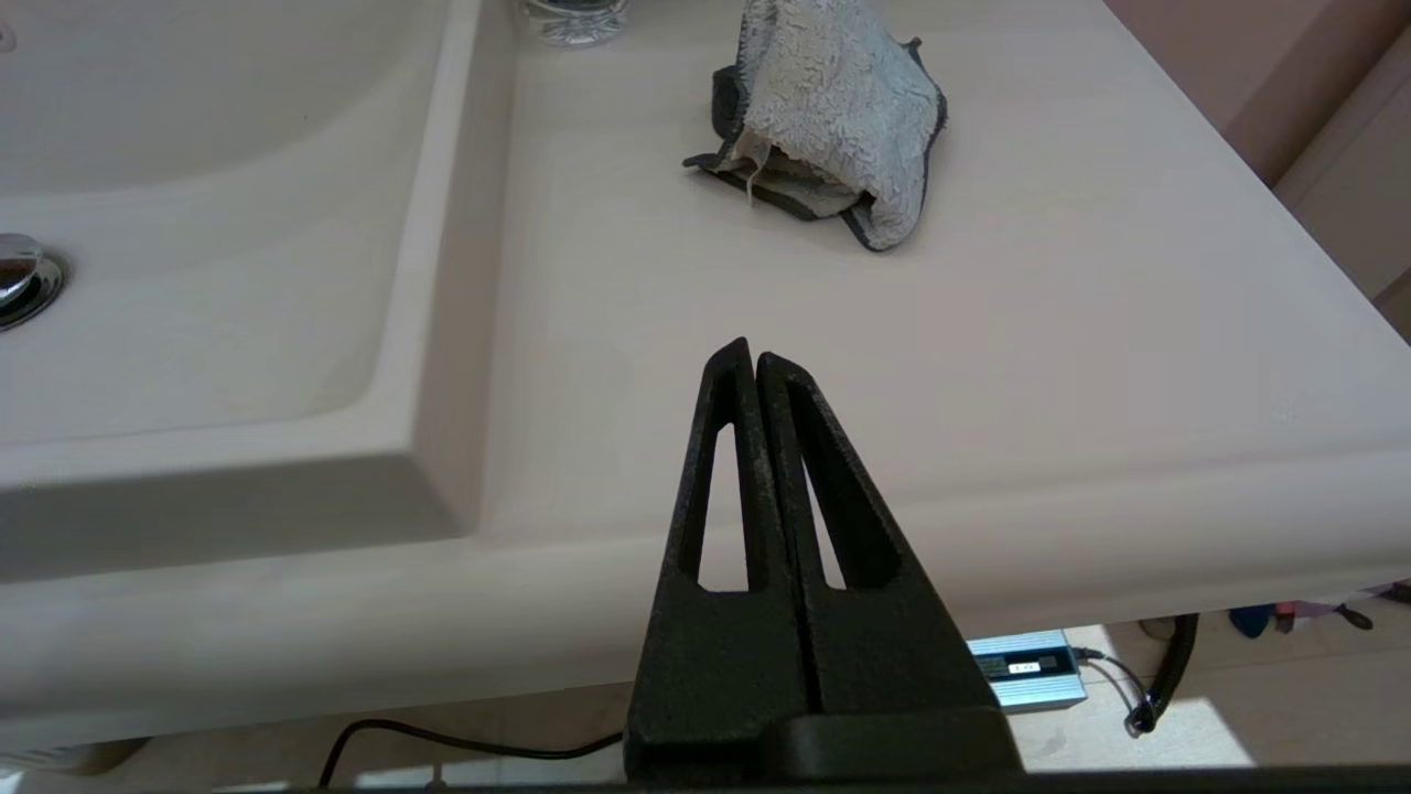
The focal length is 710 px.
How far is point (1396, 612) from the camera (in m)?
1.030
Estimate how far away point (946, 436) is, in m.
0.261
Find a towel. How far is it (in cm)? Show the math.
Location: (827, 117)
Edges: (731, 65), (930, 153)
Span in pixels = √((930 - 731)² + (153 - 65)²) = 218 px
Physical span ≈ 9.6 cm
Depth = focal length · physical span / span in pixels = 710 · 9.6 / 218 = 31.3 cm
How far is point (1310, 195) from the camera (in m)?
0.630
